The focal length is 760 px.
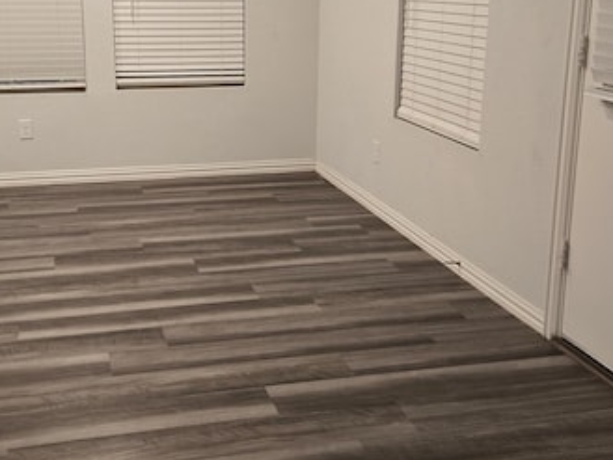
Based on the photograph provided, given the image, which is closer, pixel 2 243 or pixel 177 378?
pixel 177 378

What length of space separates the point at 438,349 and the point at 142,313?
118cm

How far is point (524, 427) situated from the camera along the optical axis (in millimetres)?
2491

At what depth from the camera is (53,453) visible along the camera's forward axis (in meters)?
2.23

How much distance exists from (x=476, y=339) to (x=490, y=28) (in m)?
1.32

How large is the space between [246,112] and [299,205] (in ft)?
3.13

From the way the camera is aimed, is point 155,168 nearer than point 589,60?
No

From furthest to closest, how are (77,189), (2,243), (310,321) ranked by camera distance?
(77,189), (2,243), (310,321)

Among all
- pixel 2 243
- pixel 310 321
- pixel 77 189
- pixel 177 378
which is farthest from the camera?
pixel 77 189

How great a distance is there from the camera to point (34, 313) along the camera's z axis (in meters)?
3.09

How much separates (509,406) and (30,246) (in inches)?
96.3

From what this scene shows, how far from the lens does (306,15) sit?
5.18 m

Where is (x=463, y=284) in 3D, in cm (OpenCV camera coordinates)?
(70, 24, 358)

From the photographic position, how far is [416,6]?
395cm

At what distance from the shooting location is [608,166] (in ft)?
8.82

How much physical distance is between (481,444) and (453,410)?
18 cm

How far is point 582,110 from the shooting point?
110 inches

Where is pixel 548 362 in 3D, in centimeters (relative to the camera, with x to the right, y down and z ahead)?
(87, 47, 291)

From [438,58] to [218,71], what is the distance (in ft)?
6.06

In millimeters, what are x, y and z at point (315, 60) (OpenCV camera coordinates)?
(63, -1192, 5299)

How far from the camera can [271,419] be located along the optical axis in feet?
8.06

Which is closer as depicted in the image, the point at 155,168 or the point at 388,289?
the point at 388,289

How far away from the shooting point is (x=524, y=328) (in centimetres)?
317
